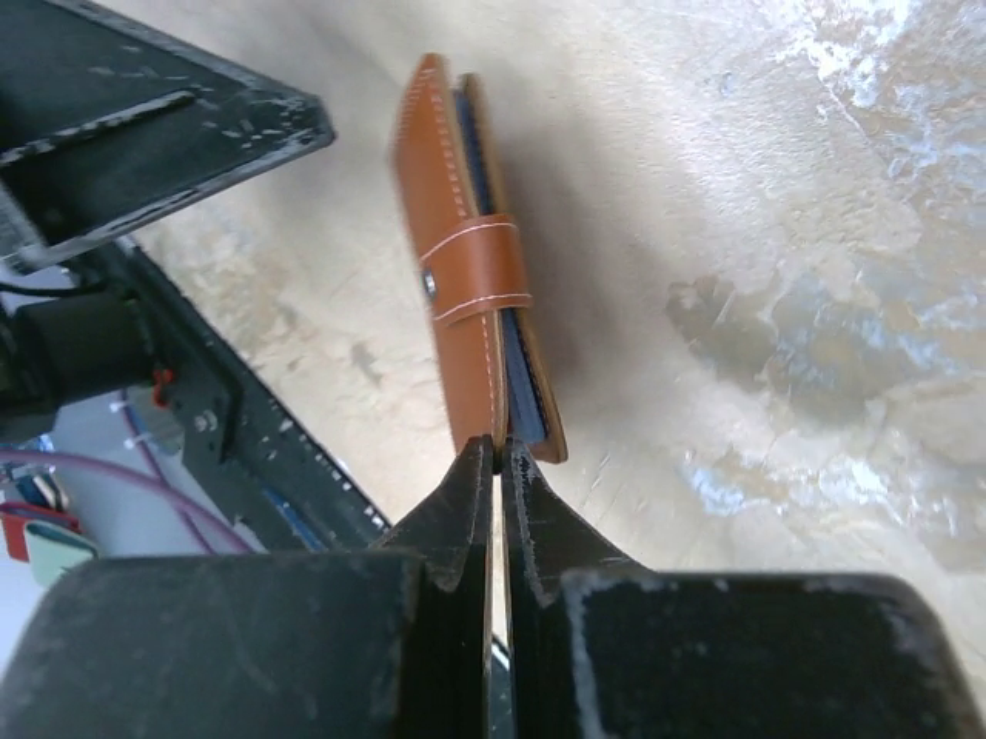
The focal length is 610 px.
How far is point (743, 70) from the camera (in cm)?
14.9
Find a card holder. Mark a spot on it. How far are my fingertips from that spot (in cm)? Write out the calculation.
Where the fingertips would meet: at (499, 451), depth ≈ 14.9 cm
Card holder: at (464, 231), depth ≈ 13.9 cm
Forward = object depth − fingertip depth = 13.9 − 14.9 = -1.0 cm
Right of the fingertips ≈ -0.8 cm
Down from the fingertips ≈ -5.2 cm
Total distance = √(forward² + right² + down²) = √((-1.0)² + (-0.8)² + (-5.2)²) = 5.4 cm
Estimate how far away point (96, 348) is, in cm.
34.8
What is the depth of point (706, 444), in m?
0.186
